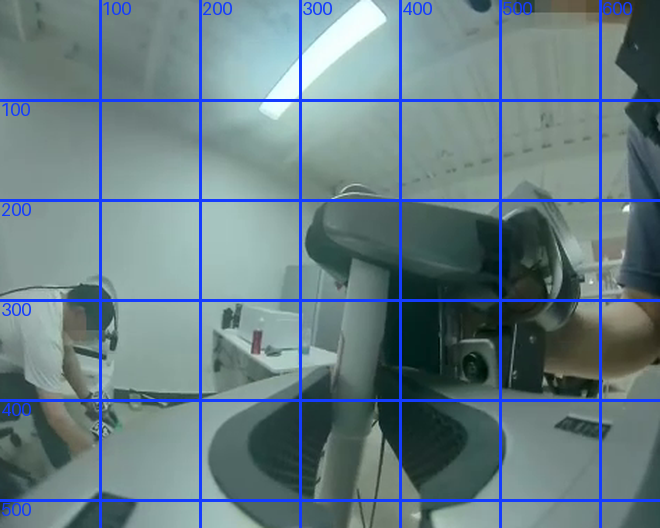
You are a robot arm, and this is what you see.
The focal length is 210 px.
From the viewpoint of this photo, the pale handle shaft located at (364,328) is 0.11 m away.
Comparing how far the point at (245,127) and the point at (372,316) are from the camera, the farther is the point at (245,127).
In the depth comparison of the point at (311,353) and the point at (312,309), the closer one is the point at (311,353).
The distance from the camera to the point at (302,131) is 2.18 m.
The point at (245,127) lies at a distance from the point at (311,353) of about 2.50 m.
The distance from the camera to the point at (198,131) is 1.78 m.
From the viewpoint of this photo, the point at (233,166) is 2.05 m away.
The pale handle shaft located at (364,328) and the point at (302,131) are 2.62 m apart.
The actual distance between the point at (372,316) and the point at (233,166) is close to 2.46 m.
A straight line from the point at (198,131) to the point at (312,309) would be 2.16 m long.
